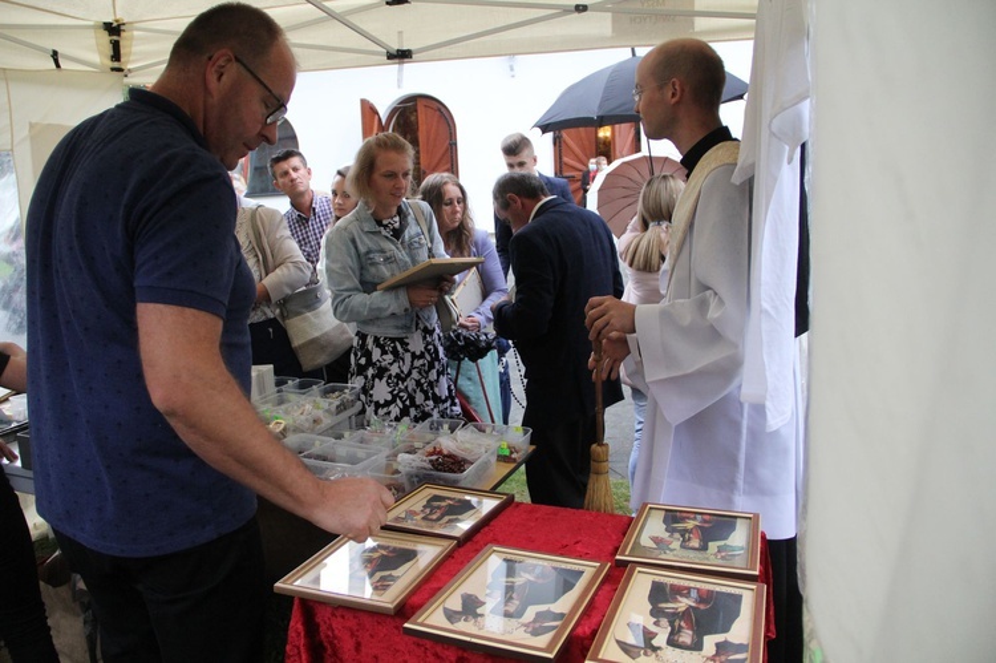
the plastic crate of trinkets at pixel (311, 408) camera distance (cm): 301.1
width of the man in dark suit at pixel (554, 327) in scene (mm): 474
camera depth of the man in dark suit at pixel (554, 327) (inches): 133.0
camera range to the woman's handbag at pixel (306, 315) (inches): 151.5
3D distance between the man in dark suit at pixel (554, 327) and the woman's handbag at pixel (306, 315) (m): 1.106
